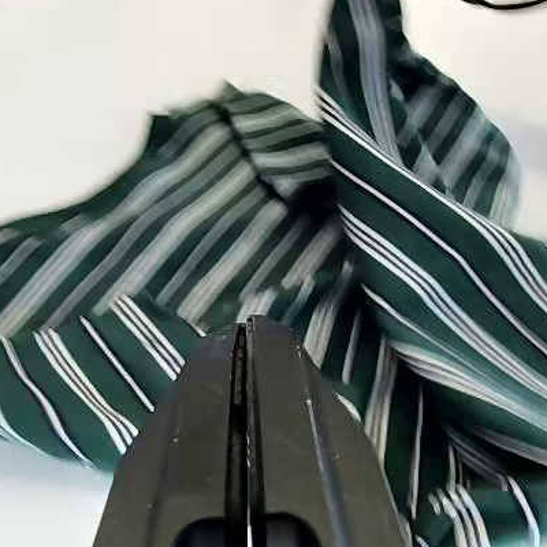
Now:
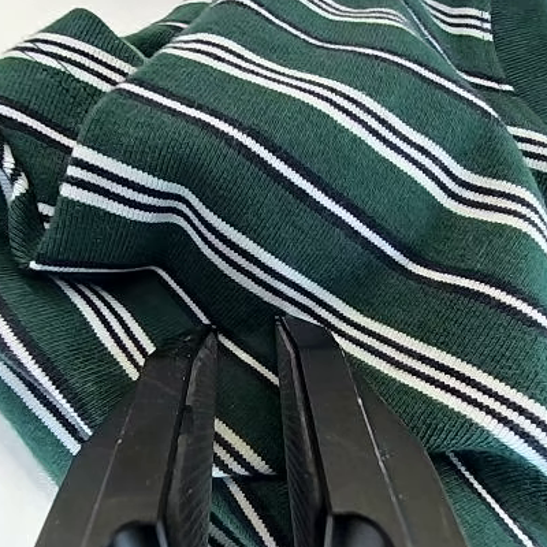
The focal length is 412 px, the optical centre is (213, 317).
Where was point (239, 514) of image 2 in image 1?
moved
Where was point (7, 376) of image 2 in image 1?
moved
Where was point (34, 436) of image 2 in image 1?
moved
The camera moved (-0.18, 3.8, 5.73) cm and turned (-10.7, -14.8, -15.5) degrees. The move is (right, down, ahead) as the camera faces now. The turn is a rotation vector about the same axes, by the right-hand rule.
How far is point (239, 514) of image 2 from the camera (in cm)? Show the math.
Same point in image 1: it moved, so can't triangulate
Depth by eye ≈ 8.4 cm
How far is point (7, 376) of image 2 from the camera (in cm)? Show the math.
Same point in image 1: it moved, so can't triangulate
Depth by eye ≈ 9.2 cm
